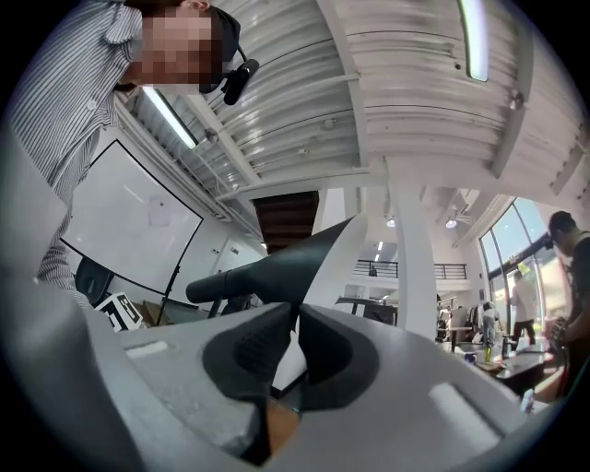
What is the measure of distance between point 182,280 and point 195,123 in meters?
3.069

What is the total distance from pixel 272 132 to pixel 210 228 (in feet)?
8.981

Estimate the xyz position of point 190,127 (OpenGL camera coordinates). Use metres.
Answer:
(-1.633, 1.674, -1.520)

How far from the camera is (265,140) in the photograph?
164.7cm

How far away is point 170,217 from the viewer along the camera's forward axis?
108.2 cm

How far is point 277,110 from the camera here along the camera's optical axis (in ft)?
4.108

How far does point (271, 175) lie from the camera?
7.172ft

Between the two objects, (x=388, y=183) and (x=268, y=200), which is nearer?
(x=388, y=183)

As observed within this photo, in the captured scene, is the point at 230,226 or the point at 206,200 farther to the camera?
the point at 230,226

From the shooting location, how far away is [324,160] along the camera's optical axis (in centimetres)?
174.7

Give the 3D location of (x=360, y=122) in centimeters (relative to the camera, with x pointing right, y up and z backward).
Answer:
(61.7, 107.5, -103.2)

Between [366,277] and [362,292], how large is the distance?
0.702m

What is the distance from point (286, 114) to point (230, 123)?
2.133 feet

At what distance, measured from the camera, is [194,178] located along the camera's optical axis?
266.6 centimetres

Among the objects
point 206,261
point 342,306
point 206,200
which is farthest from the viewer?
point 206,261

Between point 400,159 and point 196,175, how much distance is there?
143.63 inches

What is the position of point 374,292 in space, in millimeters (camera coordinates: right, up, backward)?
(3670, -2662, -5705)

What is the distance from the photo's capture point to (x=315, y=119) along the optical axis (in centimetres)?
126.7

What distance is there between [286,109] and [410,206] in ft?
5.267

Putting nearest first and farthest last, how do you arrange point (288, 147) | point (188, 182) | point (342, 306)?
point (342, 306) < point (288, 147) < point (188, 182)

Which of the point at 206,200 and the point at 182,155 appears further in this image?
the point at 206,200

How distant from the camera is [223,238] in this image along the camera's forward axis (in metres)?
3.536

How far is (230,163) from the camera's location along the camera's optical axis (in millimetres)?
2118
